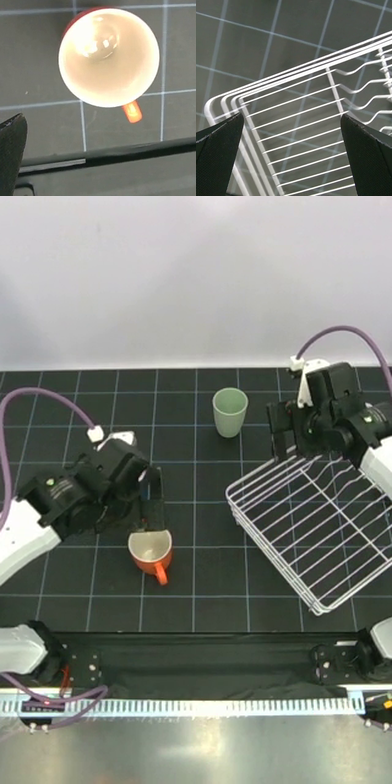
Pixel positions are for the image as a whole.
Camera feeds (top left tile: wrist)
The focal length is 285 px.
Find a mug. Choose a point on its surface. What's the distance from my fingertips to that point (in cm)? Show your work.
Where the fingertips would meet: pixel (113, 122), depth ≈ 14.9 cm
Mug: pixel (109, 58), depth ≈ 33.2 cm
Forward = object depth - fingertip depth = 33.2 - 14.9 = 18.3 cm
Right of the fingertips ≈ -0.9 cm
Down from the fingertips ≈ -5.3 cm
Straight-line distance = sqrt(forward^2 + right^2 + down^2) = sqrt(18.3^2 + (-0.9)^2 + (-5.3)^2) = 19.1 cm
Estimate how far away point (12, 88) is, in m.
0.33
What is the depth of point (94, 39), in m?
0.33
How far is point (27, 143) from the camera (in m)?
0.35
